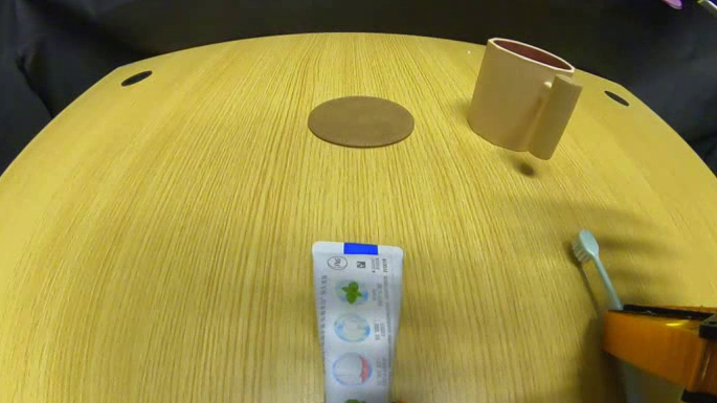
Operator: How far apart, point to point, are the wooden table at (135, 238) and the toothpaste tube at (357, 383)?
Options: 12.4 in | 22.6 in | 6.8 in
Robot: 6.8 in
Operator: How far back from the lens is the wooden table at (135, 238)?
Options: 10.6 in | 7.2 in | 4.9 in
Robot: 7.2 in
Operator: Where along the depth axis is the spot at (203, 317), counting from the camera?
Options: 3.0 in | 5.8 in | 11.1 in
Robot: 5.8 in
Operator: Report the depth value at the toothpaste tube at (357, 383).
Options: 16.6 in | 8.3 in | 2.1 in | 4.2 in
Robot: 4.2 in
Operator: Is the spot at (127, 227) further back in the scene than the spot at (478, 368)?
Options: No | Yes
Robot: Yes
